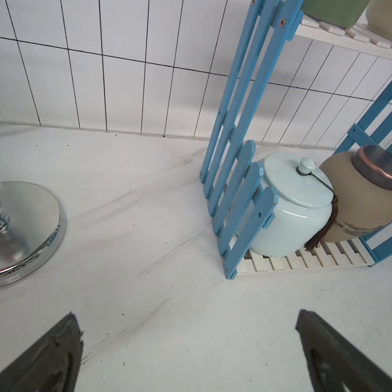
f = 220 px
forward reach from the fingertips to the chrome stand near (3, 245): 15.1 cm
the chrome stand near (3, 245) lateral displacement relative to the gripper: Left by 22.0 cm
